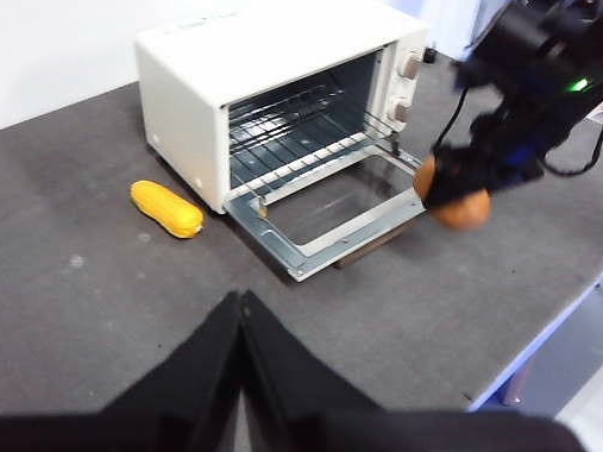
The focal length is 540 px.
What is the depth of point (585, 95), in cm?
43.5
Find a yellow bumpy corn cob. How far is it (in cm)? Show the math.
Position in the image: (181, 219)
Opposite edges: (157, 221), (174, 194)
Apparent span = sqrt((174 - 157)**2 + (221 - 194)**2) = 32 px
Actual span ~ 4.3 cm
Distance from the camera = focal length * actual span / apparent span = 540 * 4.3 / 32 = 72.6 cm
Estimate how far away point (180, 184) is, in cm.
79.9
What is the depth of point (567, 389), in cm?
58.2
